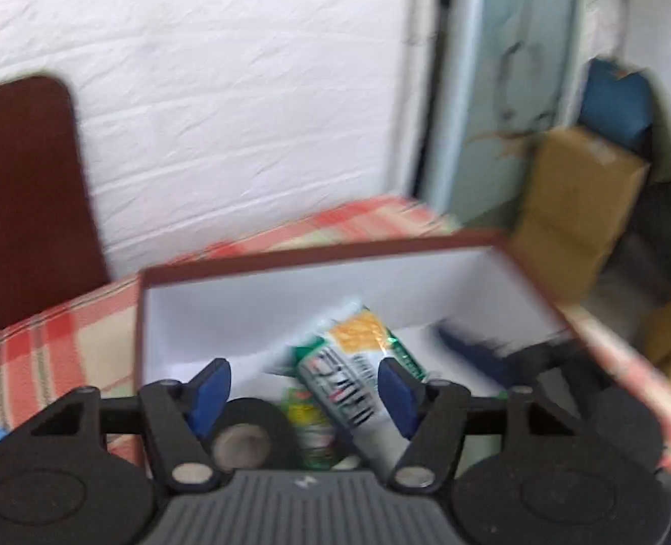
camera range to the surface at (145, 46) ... 294mm.
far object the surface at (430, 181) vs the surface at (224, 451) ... The surface at (430, 181).
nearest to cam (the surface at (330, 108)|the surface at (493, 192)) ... The surface at (330, 108).
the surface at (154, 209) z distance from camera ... 399mm.
